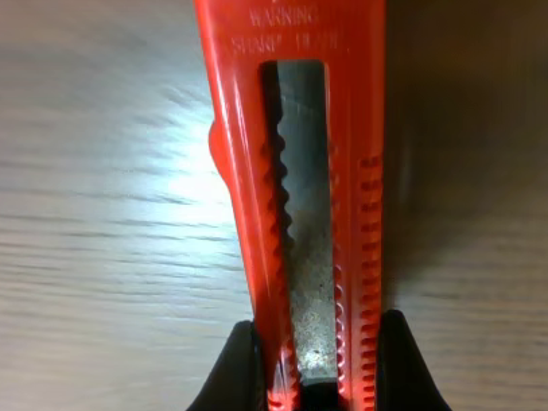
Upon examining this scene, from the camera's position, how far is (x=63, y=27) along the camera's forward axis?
88 millimetres

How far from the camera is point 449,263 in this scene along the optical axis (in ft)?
0.318

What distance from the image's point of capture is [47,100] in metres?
0.098

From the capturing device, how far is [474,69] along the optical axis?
7.4cm

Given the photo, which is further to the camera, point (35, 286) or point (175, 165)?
point (35, 286)

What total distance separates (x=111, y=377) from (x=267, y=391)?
8.4 centimetres

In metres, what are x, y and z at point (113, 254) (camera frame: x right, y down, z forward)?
(-0.041, 0.013, 0.118)

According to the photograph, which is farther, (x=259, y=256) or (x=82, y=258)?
(x=82, y=258)

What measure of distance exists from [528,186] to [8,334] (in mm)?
156

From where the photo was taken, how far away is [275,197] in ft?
0.221

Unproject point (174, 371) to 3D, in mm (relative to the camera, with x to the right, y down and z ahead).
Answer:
(-30, 51, 140)

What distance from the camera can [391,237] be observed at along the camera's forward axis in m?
0.097

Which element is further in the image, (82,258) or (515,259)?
(82,258)

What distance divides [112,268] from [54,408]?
8.1cm

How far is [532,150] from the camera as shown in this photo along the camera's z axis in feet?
0.260

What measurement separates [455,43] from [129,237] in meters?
0.087

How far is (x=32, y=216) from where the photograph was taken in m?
0.117

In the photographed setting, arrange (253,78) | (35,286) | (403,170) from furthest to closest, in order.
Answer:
(35,286), (403,170), (253,78)

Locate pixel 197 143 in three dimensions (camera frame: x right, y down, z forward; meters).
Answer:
(-0.016, -0.013, 0.095)

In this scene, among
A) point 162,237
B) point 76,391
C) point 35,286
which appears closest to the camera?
point 162,237

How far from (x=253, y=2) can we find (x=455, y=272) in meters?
0.075

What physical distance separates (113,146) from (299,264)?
52mm

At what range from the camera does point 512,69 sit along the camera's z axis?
7.3 centimetres
